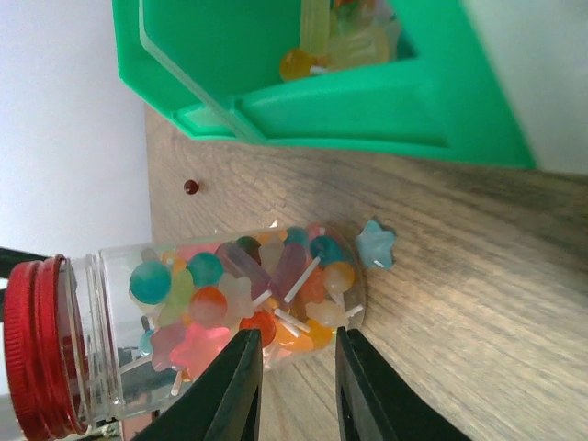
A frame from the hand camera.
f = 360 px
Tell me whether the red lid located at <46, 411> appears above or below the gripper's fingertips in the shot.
Below
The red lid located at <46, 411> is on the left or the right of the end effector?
Left
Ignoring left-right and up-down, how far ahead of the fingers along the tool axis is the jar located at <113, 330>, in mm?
17 mm
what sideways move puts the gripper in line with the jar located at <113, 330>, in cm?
Left by 6.0 cm
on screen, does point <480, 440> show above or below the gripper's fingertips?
Below
